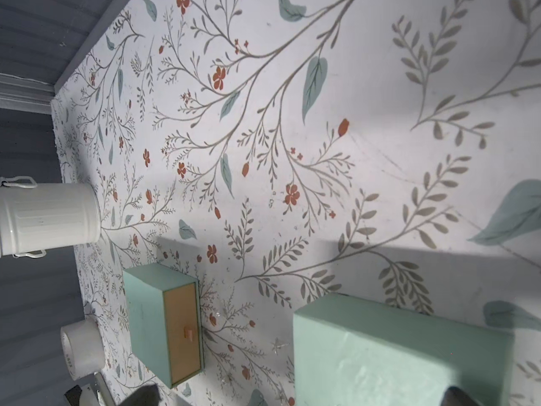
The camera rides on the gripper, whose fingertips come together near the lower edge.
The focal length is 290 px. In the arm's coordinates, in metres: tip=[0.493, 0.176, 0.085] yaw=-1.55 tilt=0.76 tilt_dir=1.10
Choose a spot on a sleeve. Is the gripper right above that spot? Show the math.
Sleeve: pixel (391, 388)
Spot straight below the gripper: (360, 355)
Offset right in the image: about 0.014 m
Offset up in the image: about -0.009 m
Image right, in the arm's axes = (cos(yaw), sin(yaw)) = (cos(-1.55), sin(-1.55)) = (0.021, -1.000)
Image up, in the arm's axes = (-sin(yaw), cos(yaw)) = (1.000, 0.021)
Move = offset right * image right + offset up * image up = 0.014 * (0.021, -1.000) + (-0.009) * (1.000, 0.021) = (-0.009, -0.014) m
Goal = tip + move = (0.493, 0.176) + (-0.009, -0.014) = (0.484, 0.162) m
Distance to move = sqrt((-0.009)^2 + (-0.014)^2) = 0.017 m
Lined up (within 0.02 m)? 0.017 < 0.02, so yes
